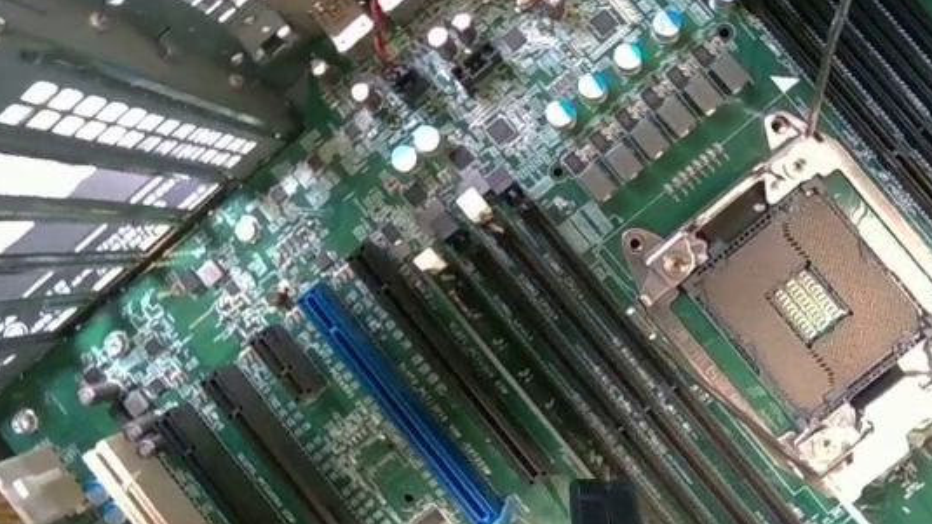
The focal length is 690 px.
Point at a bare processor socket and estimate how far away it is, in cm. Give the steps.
Position in the image: (810, 312)
Edge pixels: (720, 197), (911, 432)
Apparent size = sqrt((911 - 720)**2 + (432 - 197)**2) = 303 px
Real size ~ 8.7 cm
Distance = focal length * real size / apparent size = 690 * 8.7 / 303 = 19.8 cm
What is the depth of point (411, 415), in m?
0.207
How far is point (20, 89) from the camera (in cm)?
12.4
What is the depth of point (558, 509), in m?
0.215
